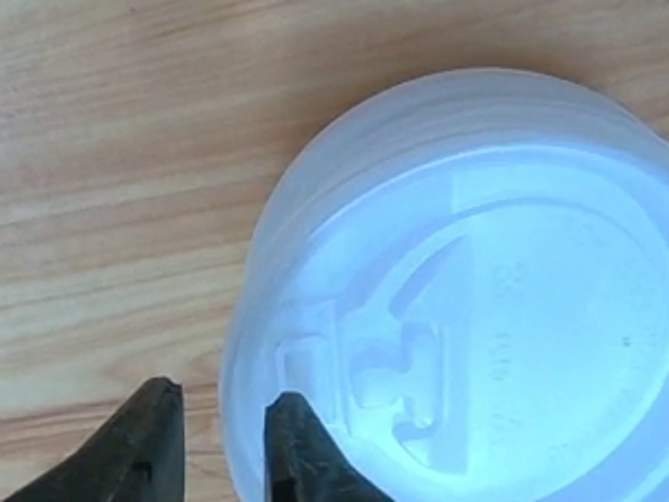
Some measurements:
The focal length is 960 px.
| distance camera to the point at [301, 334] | 6.3 inches |
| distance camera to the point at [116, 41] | 7.3 inches |
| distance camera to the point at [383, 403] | 6.7 inches |
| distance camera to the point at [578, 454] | 7.1 inches |
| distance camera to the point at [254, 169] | 7.8 inches |
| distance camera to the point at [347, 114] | 7.5 inches |
